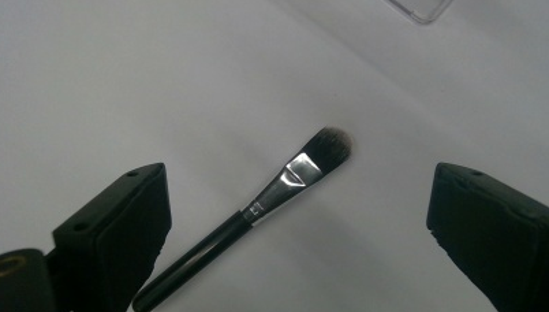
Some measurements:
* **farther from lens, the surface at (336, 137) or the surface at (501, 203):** the surface at (336, 137)
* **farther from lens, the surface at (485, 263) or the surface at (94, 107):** the surface at (94, 107)
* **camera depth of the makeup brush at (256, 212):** 15.4 centimeters
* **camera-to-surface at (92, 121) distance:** 17.1 centimeters
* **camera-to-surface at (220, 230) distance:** 15.5 centimeters
